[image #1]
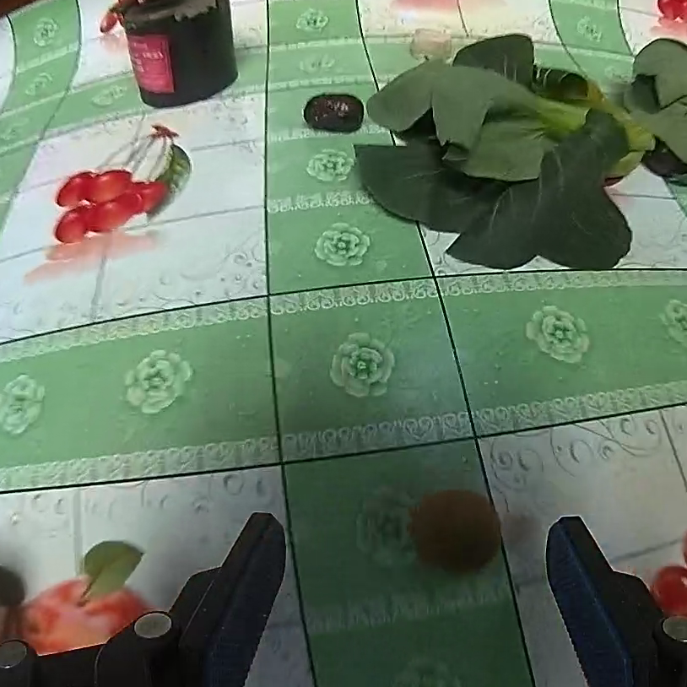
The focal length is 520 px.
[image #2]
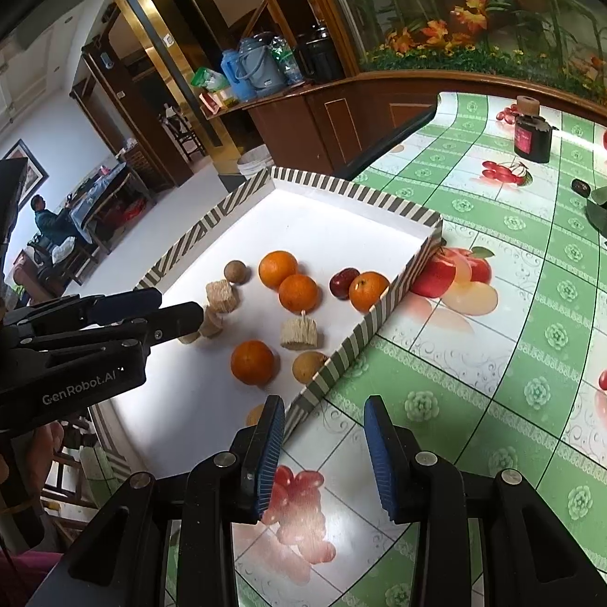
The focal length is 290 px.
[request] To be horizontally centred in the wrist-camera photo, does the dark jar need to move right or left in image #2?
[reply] left
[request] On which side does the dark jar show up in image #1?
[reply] left
